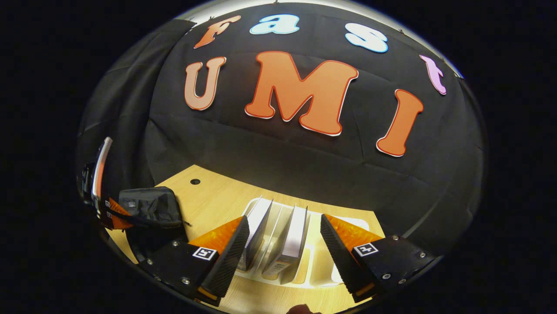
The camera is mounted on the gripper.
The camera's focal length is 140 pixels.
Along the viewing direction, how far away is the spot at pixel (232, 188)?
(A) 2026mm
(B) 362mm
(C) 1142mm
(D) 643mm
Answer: (D) 643mm
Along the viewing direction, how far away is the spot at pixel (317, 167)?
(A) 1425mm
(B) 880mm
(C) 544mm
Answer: (C) 544mm
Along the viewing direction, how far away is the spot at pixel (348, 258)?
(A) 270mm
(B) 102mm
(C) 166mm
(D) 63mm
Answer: (D) 63mm
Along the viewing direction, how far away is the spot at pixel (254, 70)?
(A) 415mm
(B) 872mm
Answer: (A) 415mm
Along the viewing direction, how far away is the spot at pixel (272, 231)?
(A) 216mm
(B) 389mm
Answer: (B) 389mm
